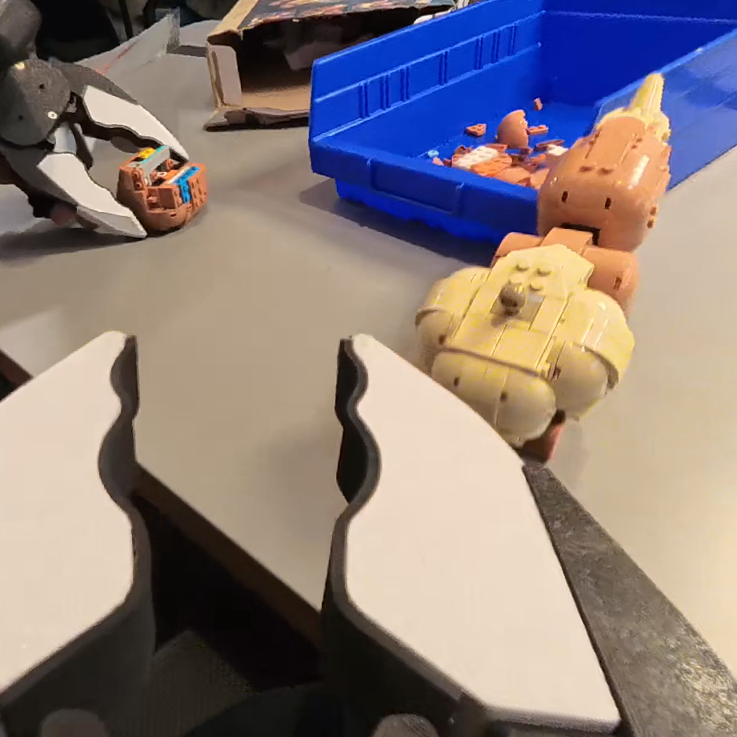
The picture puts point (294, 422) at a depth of 32.0 cm.
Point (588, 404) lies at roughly 26.2 cm from the camera.
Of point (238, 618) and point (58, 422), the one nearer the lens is point (58, 422).
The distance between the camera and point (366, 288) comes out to 41.8 cm.
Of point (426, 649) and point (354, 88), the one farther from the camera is point (354, 88).
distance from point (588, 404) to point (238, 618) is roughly 18.4 cm
